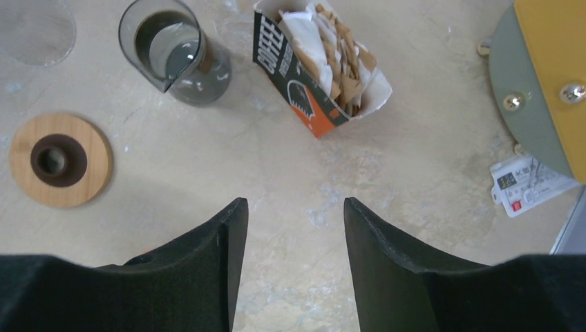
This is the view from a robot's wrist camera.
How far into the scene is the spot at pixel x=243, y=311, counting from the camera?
about 423 mm
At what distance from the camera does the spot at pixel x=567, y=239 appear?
about 450 mm
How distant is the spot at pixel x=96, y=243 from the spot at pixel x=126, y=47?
about 275 mm
